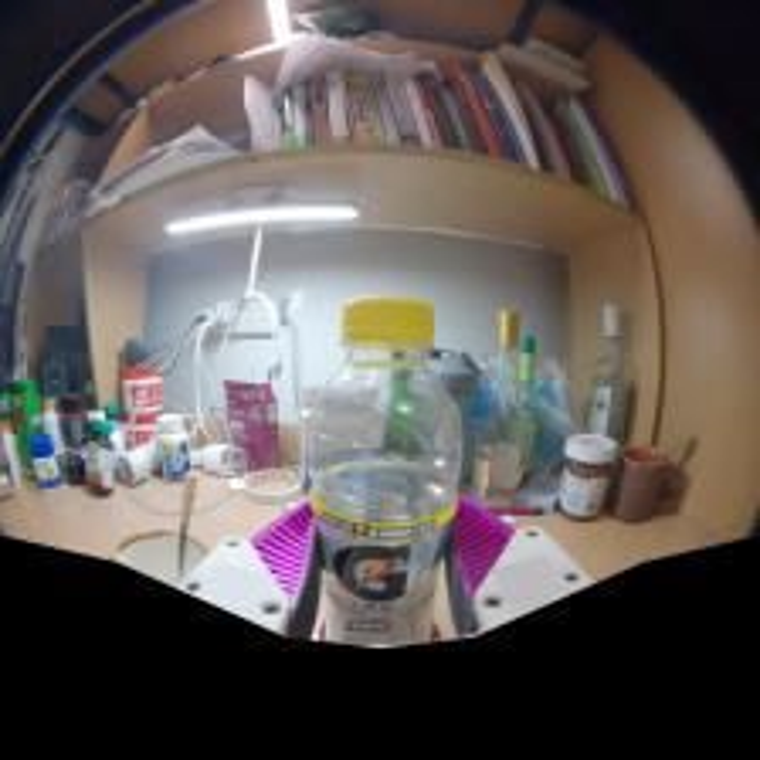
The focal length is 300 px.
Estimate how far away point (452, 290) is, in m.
0.67
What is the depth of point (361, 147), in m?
0.27
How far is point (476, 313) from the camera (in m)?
0.68
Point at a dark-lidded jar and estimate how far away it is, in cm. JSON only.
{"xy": [592, 476], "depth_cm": 30.9}
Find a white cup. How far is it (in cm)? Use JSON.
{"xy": [137, 466], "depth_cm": 33.9}
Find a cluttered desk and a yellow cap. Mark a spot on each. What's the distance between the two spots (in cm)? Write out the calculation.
Cluttered desk: at (205, 510), depth ≈ 33.1 cm
Yellow cap: at (388, 324), depth ≈ 9.3 cm
Offset in the image plane ≈ 32.3 cm
Depth offset = 33.1 - 9.3 = 23.8 cm
Distance = sqrt(offset in the image plane^2 + depth offset^2) = sqrt(32.3^2 + 23.8^2) = 40.1 cm
